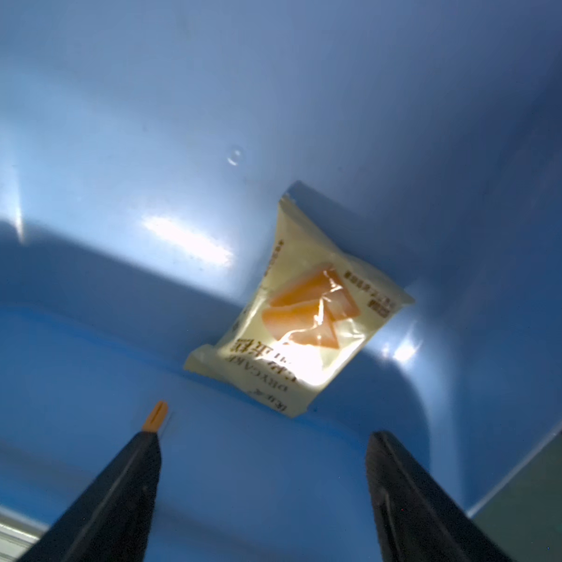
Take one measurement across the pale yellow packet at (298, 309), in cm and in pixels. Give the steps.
Real size ≈ 7.5 cm
Edges: (236, 386), (344, 254)
Size in the image = √((344 − 236)² + (386 − 254)²) = 171 px
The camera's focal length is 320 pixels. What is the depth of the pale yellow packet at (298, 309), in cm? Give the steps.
Distance from the camera = focal length × real size / size in the image = 320 × 7.5 / 171 = 14.0 cm
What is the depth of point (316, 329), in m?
0.132
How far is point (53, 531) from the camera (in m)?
0.061
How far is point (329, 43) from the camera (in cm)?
11.0
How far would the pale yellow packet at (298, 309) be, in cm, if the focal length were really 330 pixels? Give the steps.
Distance from the camera = focal length × real size / size in the image = 330 × 7.5 / 171 = 14.5 cm
